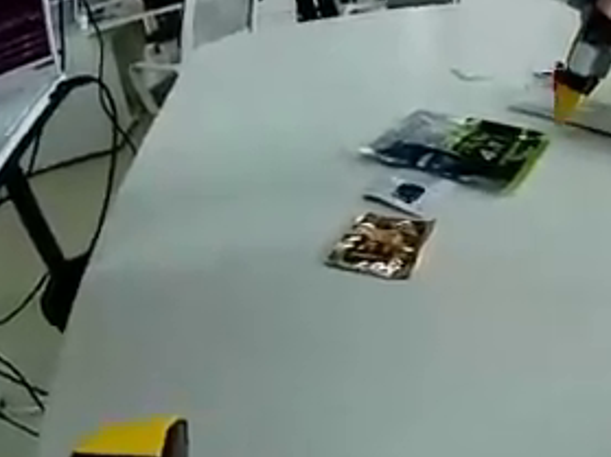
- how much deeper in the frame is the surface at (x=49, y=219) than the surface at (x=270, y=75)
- Close to 1.366 m.
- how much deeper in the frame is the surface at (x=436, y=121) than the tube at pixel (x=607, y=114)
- Close to 0.085 m.
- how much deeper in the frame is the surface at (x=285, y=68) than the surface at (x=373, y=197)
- Close to 0.360 m.
